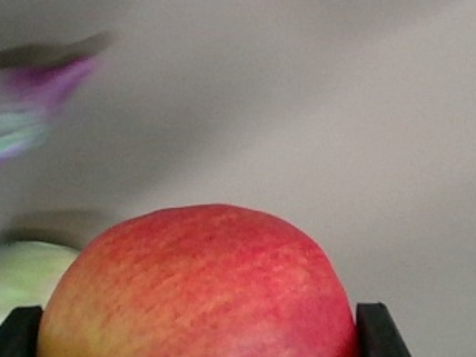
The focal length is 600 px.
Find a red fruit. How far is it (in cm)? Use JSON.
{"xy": [199, 346], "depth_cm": 11.6}
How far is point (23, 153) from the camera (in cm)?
29.0
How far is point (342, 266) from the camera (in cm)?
38.5
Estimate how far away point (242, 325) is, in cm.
11.9
